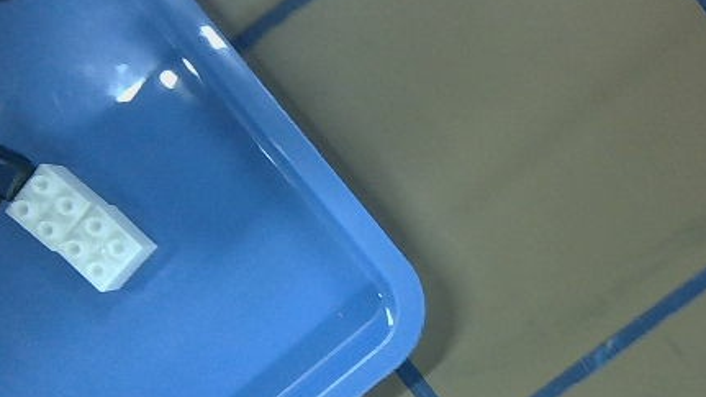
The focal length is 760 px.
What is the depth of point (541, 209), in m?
0.394
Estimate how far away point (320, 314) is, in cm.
40.1
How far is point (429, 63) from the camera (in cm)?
39.0
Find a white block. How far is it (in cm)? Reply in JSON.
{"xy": [56, 207], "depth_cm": 37.9}
